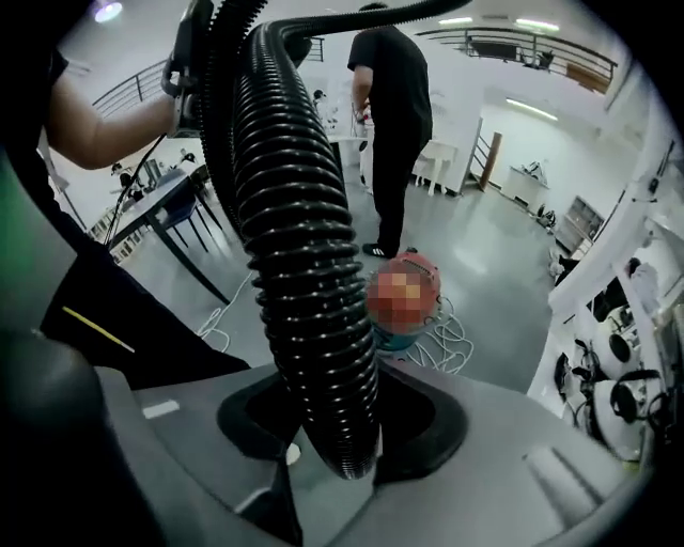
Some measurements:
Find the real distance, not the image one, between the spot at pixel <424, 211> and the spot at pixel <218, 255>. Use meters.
2.33 m
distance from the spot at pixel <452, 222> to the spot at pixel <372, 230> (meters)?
1.04 m
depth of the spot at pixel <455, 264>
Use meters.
1.20 m
